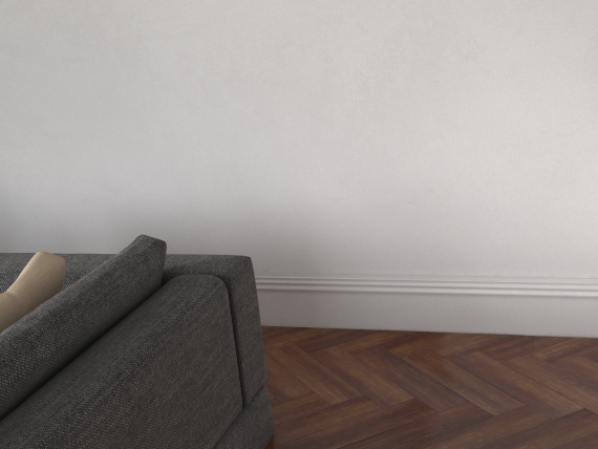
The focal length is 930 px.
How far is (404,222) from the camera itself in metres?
3.74

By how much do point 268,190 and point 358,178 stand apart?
0.39m

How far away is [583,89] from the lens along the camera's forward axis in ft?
11.1

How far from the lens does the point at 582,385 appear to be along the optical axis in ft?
10.6

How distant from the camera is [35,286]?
2444 mm

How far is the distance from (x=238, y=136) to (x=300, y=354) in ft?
3.04

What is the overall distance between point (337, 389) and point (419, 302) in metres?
0.61

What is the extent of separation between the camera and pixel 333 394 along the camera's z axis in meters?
3.36

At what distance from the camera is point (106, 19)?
3.86 meters

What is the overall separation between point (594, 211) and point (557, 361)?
0.58 m

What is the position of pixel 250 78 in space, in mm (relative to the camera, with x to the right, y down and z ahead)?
(-196, -586, 3750)

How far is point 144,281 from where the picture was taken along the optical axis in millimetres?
2635

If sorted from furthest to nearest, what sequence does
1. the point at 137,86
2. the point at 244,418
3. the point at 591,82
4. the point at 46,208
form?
the point at 46,208
the point at 137,86
the point at 591,82
the point at 244,418

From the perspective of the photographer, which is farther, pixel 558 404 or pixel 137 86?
pixel 137 86

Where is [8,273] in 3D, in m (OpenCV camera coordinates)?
(-0.95, 0.16, 3.04)

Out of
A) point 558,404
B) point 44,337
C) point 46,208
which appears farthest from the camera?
point 46,208

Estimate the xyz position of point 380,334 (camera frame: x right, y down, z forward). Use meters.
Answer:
(0.34, 0.45, 3.83)

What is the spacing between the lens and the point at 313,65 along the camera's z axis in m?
3.65

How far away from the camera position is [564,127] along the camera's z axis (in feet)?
11.3

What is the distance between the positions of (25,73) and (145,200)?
0.76 m

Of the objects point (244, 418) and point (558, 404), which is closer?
point (244, 418)

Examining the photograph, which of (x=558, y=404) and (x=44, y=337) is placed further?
(x=558, y=404)

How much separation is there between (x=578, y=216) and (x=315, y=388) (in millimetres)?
1182
